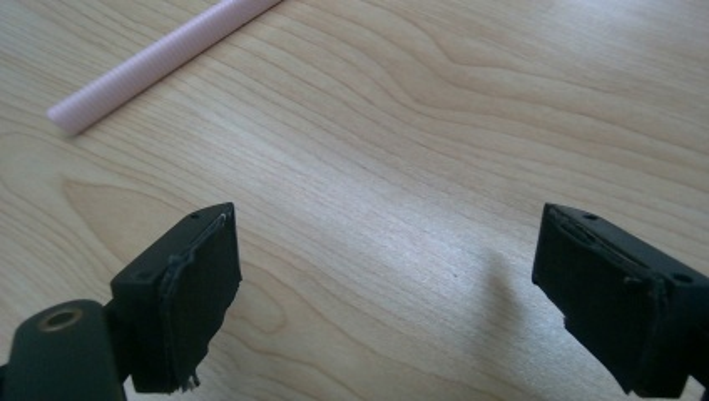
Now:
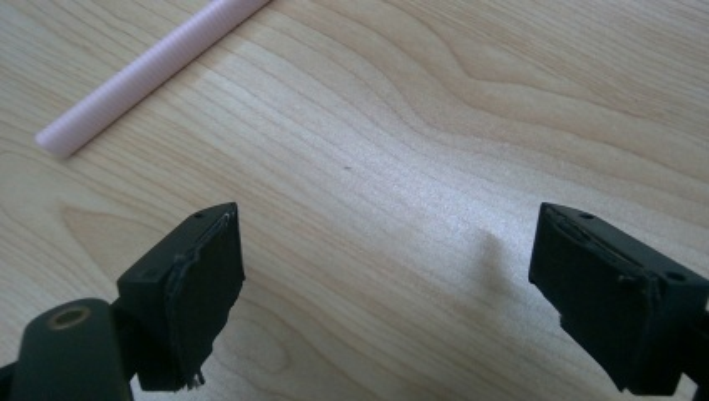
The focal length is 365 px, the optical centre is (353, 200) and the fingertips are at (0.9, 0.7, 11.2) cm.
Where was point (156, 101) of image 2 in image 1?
[164, 87]
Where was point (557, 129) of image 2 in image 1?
[536, 103]
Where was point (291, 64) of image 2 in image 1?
[291, 55]
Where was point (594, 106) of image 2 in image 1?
[567, 84]
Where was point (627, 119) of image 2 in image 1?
[598, 94]
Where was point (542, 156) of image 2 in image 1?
[523, 126]
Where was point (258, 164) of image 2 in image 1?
[258, 138]
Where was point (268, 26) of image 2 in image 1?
[271, 25]
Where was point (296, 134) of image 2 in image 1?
[294, 111]
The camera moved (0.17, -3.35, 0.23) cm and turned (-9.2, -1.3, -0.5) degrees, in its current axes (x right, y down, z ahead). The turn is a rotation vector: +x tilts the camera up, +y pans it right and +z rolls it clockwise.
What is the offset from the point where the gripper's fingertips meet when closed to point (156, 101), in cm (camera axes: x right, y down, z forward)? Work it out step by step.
In image 1: (164, 87)
Lens distortion: small
Without the rotation = (164, 87) rotated by (9.2, 1.3, 0.5) degrees = (164, 19)
Shift in y = 19 - 101 = -82 px
Pixels from centre = 19 - 200 = -181 px
Depth = (focal length × move down - pixels from centre × move ahead) / shift = (365 × (-3.35) - (-181) × 0.23) / (-82) = (-1222.75 - (-41.63)) / (-82) = -1181.12 / (-82) = 14.4 cm
Right of the camera = (x - centre x) × depth / focal length = (156 - 353) × 14.4 / 365 = -7.8 cm
Down from the camera = (y - centre y) × depth / focal length = (101 - 200) × 14.4 / 365 = -3.9 cm
Offset = (right, down, depth) - fingertips = (-7.8, -3.9, 14.4) - (0.9, 0.7, 11.2) = (-8.7, -4.6, 3.2) cm
Between the fingers? no
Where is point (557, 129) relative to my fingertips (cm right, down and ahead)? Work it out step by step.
In image 1: (536, 103)
Lens distortion: small
Without the rotation = (536, 103) rotated by (9.2, 1.3, 0.5) degrees = (559, 37)
Shift in y = 37 - 129 = -92 px
Pixels from centre = 37 - 200 = -163 px
Depth = (focal length × move down - pixels from centre × move ahead) / shift = (365 × (-3.35) - (-163) × 0.23) / (-92) = (-1222.75 - (-37.49)) / (-92) = -1185.26 / (-92) = 12.9 cm
Right of the camera = (x - centre x) × depth / focal length = (557 - 353) × 12.9 / 365 = 7.2 cm
Down from the camera = (y - centre y) × depth / focal length = (129 - 200) × 12.9 / 365 = -2.5 cm
Offset = (right, down, depth) - fingertips = (7.2, -2.5, 12.9) - (0.9, 0.7, 11.2) = (6.3, -3.2, 1.7) cm
Between the fingers? no
